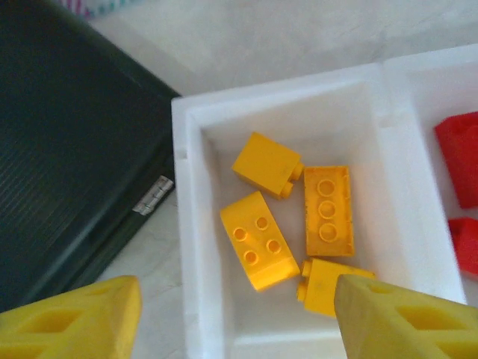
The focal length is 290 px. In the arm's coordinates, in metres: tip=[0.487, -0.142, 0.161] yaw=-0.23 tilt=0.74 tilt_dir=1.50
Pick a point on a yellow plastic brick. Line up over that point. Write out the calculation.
Yellow plastic brick: pixel (259, 244)
Going straight down, the gripper lands at: (257, 276)
Offset right in the image ≈ 0.002 m
Offset up in the image ≈ 0.019 m
Image right, in the arm's axes = (cos(yaw), sin(yaw)) = (cos(-0.23), sin(-0.23)) = (0.974, -0.228)
Image up, in the arm's axes = (-sin(yaw), cos(yaw)) = (0.228, 0.974)
Move = offset right × image right + offset up × image up = 0.002 × (0.974, -0.228) + 0.019 × (0.228, 0.974) = (0.006, 0.018) m
New position = tip + move = (0.487, -0.142) + (0.006, 0.018) = (0.493, -0.124) m
Length of the move = √(0.006² + 0.018²) = 0.019 m
Lined up already (within 0.02 m)? 0.019 < 0.02, so yes
